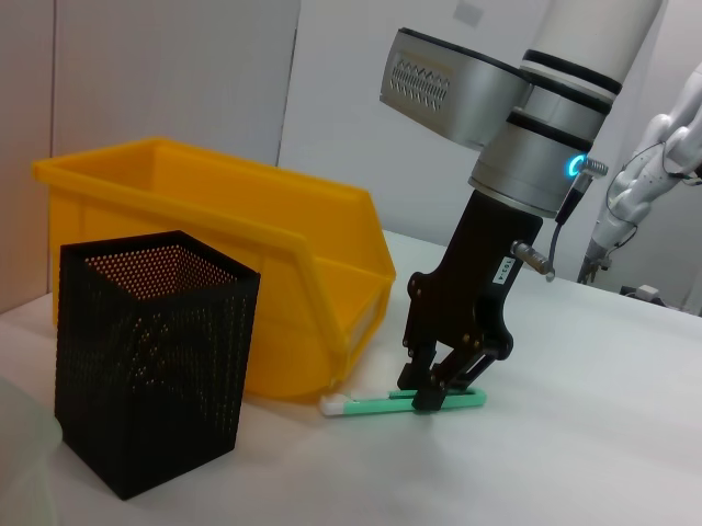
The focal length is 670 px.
Query: Find a knife and give the pixel.
Result: (363, 404)
Query: If I'm looking through this camera, how far away is the spot at (654, 84) (inches)?
Result: 93.9 inches or so.
Query: Find a pen holder and give the pixel.
Result: (154, 352)
